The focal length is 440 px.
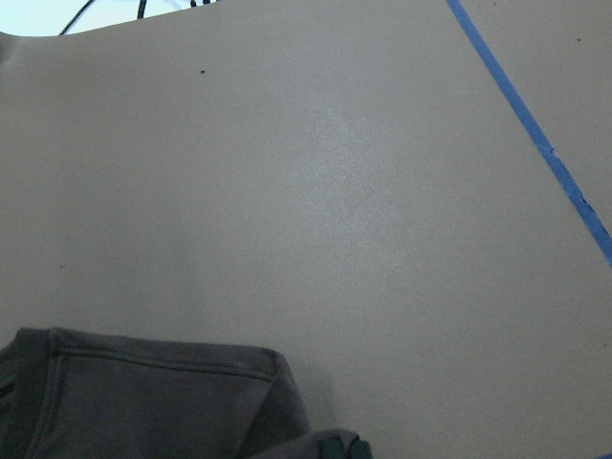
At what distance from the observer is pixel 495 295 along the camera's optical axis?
259 mm

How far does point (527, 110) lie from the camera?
1.046ft

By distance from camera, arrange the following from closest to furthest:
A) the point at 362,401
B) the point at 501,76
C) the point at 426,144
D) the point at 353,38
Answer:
1. the point at 362,401
2. the point at 426,144
3. the point at 501,76
4. the point at 353,38

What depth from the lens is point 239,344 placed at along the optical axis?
0.25 metres

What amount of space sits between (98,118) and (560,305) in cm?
33.7

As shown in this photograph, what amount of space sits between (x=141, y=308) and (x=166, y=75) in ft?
0.62

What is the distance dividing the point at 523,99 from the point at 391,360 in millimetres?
216

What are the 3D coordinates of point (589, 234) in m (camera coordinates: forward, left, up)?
(0.273, -0.175, -0.004)

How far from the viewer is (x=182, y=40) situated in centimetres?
36.4

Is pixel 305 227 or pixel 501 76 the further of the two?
pixel 501 76

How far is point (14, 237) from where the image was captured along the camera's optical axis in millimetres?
289

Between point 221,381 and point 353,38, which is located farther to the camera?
point 353,38

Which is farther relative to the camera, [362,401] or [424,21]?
[424,21]

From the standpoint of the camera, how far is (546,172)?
0.29m

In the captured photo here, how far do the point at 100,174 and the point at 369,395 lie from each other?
22.9cm

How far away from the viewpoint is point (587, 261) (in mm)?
266

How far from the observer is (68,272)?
0.28 metres

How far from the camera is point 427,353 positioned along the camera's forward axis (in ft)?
0.81

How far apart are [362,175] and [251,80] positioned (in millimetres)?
121

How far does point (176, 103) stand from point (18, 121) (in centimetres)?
11.9

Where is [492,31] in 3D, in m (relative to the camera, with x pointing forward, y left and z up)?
(0.356, -0.150, 0.159)

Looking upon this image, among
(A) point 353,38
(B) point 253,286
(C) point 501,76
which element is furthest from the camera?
(A) point 353,38

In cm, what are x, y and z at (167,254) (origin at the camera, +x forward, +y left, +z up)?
(27.9, 8.8, -1.7)
